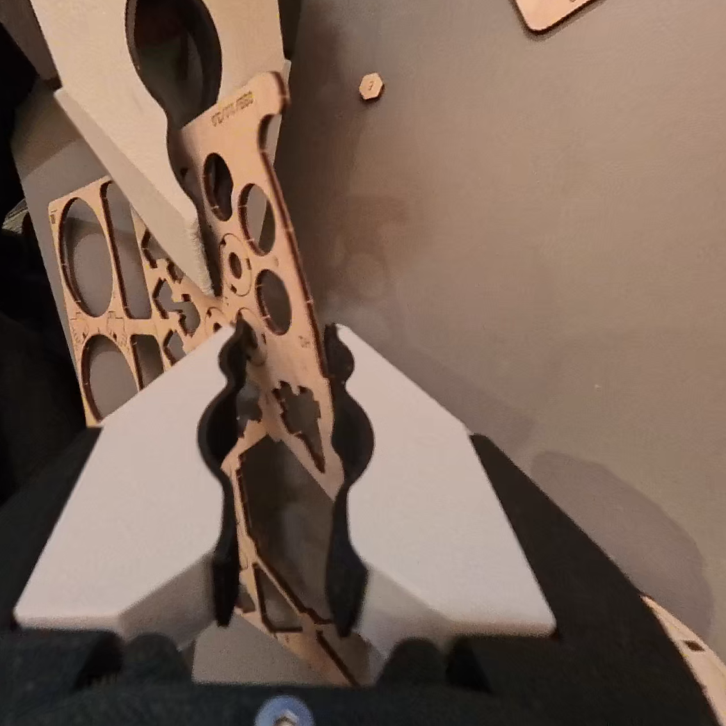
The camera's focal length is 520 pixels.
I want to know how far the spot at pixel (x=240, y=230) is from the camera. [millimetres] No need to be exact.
135 mm
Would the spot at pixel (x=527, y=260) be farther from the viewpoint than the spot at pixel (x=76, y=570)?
yes
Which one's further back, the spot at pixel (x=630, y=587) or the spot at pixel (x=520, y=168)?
the spot at pixel (x=520, y=168)
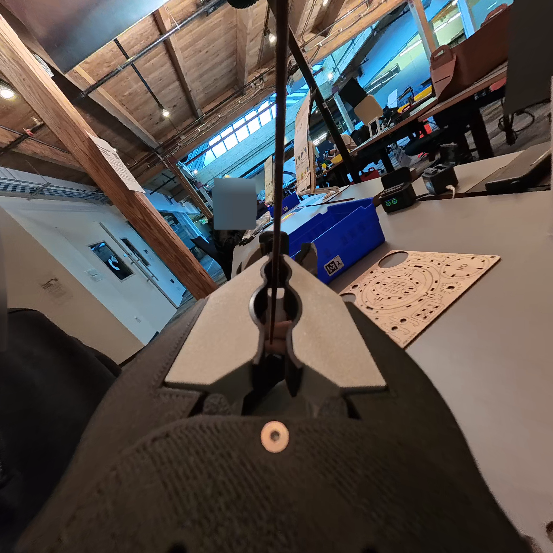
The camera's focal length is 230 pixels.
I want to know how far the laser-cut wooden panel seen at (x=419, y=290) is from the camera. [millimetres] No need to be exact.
326 mm
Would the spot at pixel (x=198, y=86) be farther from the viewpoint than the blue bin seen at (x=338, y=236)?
yes
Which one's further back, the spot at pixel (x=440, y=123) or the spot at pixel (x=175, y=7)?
the spot at pixel (x=175, y=7)
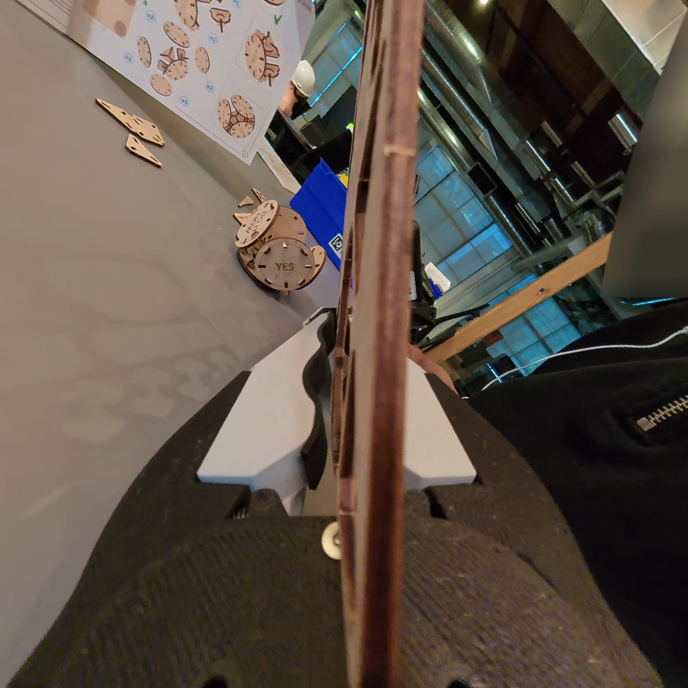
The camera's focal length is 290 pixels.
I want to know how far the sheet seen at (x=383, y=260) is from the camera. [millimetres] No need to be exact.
44 mm
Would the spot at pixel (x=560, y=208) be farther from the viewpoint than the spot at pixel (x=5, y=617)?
yes
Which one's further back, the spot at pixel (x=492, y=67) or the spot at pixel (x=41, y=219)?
the spot at pixel (x=492, y=67)
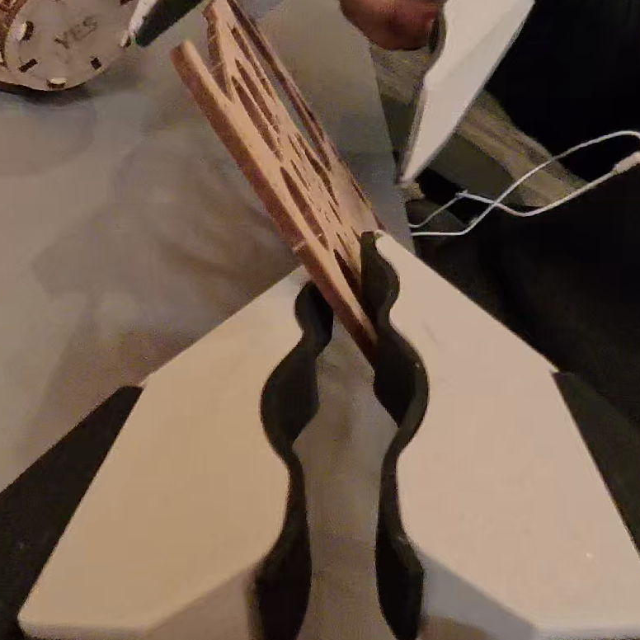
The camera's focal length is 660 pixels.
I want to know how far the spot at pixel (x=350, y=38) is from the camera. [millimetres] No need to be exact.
480 mm
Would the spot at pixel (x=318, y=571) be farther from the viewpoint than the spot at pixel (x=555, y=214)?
no
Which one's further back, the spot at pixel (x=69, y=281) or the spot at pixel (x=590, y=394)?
the spot at pixel (x=69, y=281)
